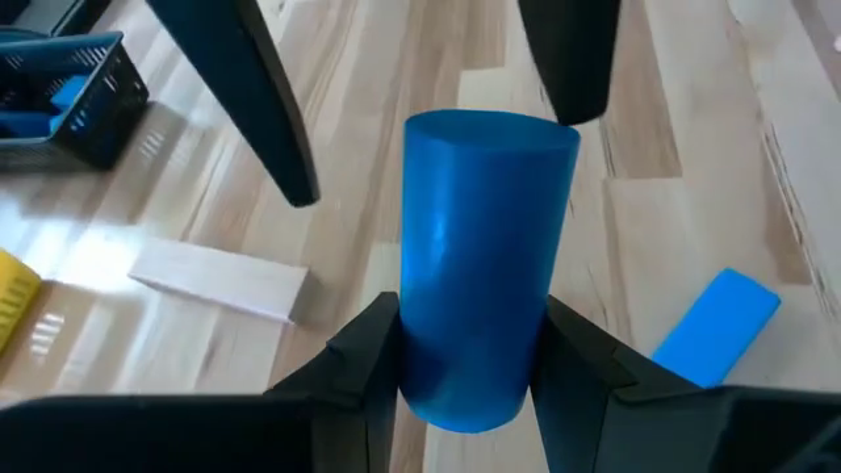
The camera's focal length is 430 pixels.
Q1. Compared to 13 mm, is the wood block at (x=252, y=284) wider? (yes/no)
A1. Yes.

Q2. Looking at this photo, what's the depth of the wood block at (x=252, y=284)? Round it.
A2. Approximately 24 cm.

